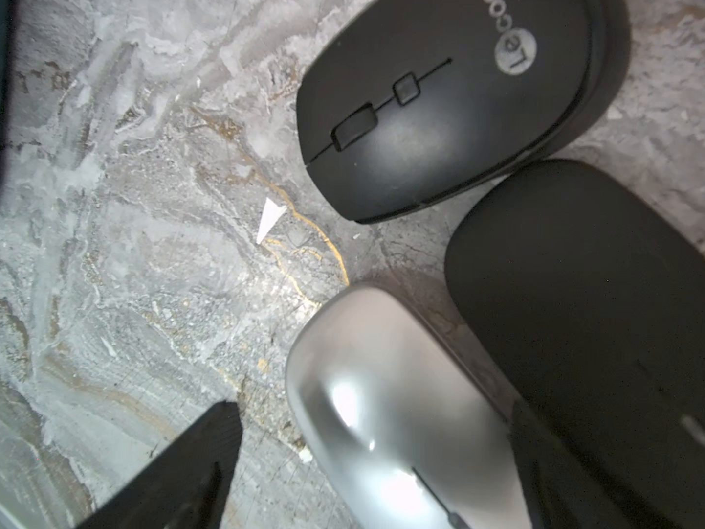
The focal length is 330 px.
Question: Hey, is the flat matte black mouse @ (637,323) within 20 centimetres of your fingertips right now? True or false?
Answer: True.

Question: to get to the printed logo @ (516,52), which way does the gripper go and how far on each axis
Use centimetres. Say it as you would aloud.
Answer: Right three centimetres, up nine centimetres, forward two centimetres.

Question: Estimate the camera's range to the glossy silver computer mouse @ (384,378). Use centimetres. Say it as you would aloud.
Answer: Eleven centimetres.

